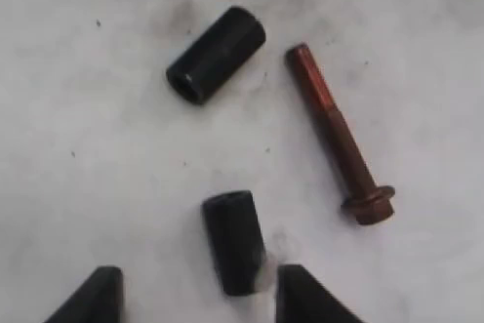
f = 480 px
- what length is the short black sleeve
Give it in cm.
- about 3.6 centimetres
- Please work out how wide the short black sleeve is. Give it in cm.
- about 1.9 centimetres
- what depth is the bolt at
Give it in cm.
- about 18.4 centimetres
